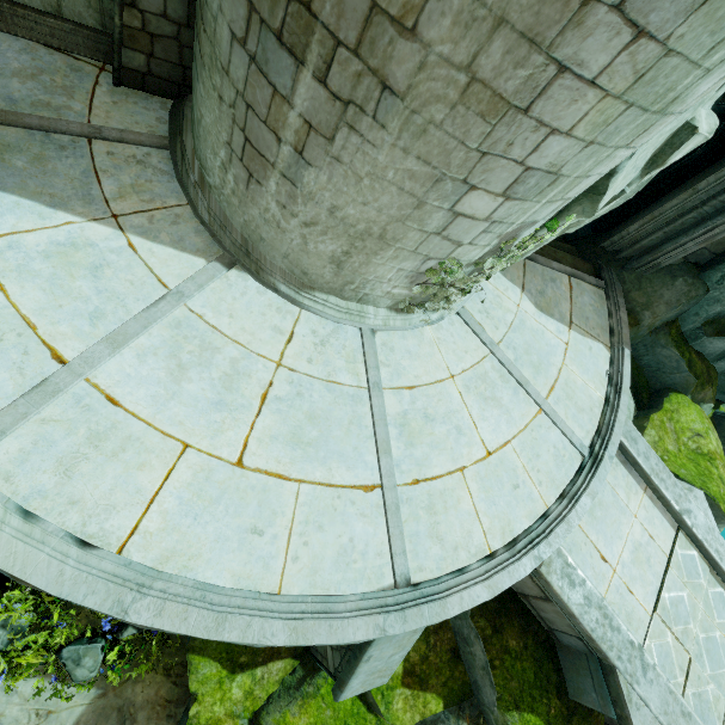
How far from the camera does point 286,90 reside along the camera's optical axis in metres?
3.60

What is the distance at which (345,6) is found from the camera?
9.40ft

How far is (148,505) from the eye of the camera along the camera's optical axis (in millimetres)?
4182

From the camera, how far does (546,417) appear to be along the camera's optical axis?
7.26 m

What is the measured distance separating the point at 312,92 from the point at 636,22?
2487 millimetres

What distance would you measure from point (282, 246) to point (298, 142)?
1561mm

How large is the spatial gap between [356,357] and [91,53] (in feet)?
19.9

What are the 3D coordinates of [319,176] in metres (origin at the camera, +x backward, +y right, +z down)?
(-4.12, -0.47, -2.02)

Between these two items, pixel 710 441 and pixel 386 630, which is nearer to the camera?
pixel 386 630

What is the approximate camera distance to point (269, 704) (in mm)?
6350

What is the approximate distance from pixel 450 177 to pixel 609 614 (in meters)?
7.04

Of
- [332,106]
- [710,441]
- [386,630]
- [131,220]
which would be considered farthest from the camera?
[710,441]

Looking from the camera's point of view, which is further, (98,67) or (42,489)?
(98,67)

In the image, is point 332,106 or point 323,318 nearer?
point 332,106

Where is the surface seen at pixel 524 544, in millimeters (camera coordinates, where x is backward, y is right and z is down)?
(-6002, 2533, 2831)

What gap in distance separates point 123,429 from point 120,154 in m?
3.92

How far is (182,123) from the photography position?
19.1 ft

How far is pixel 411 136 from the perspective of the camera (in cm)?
344

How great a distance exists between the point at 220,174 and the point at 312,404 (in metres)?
3.35

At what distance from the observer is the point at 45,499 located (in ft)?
12.6

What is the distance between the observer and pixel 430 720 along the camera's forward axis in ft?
21.5

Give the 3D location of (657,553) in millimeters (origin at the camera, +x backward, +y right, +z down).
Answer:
(-7428, 5690, 3685)

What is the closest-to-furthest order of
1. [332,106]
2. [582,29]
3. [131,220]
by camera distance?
1. [582,29]
2. [332,106]
3. [131,220]
